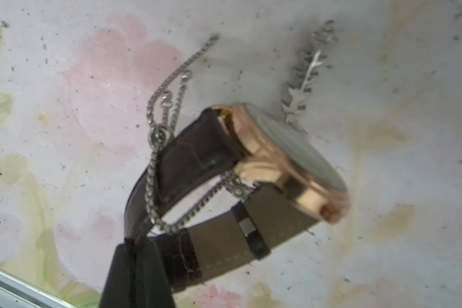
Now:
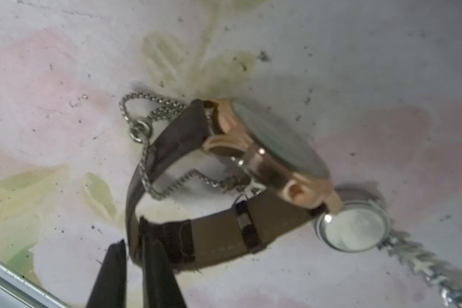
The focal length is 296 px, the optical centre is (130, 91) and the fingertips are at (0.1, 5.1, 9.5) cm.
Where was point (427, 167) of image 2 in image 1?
[142, 72]
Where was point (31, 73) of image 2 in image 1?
out of view
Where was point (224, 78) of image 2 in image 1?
out of view
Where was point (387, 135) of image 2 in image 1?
[103, 55]
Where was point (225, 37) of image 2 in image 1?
out of view
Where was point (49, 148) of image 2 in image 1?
out of view
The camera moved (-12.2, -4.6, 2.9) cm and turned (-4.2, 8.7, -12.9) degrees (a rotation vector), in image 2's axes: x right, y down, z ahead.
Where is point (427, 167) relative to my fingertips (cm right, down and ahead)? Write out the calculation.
In image 1: (142, 72)
Lens distortion: small
Corrected for the turn = (142, 72) rotated by (4.2, -8.7, 12.9) degrees = (104, 48)
Shift in x = 104 - 427 = -323 px
Pixels from centre = 104 - 130 = -26 px
Depth = (focal length · move right - pixels from centre · move ahead) / shift = (296 · (-12.2) - (-26) · 2.9) / (-323) = (-3611.2 - (-75.4)) / (-323) = -3535.8 / (-323) = 10.9 cm
Right of the camera ≈ 11.0 cm
Down from the camera ≈ 2.6 cm
From the fingertips = (right, down, depth) - fingertips = (11.0, 2.6, 10.9) - (0.1, 5.1, 9.5) = (10.9, -2.5, 1.4) cm
Between the fingers? no
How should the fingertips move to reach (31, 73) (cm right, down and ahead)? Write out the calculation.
In image 1: out of view, so can't triangulate
Depth by eye ≈ 12.5 cm
Right of the camera = (x - centre x) · depth / focal length = (31 - 130) · 12.5 / 296 = -4.2 cm
Down from the camera = (y - centre y) · depth / focal length = (73 - 91) · 12.5 / 296 = -0.8 cm
From the fingertips = (right, down, depth) - fingertips = (-4.2, -0.8, 12.5) - (0.1, 5.1, 9.5) = (-4.3, -5.9, 3.0) cm
Between the fingers? no
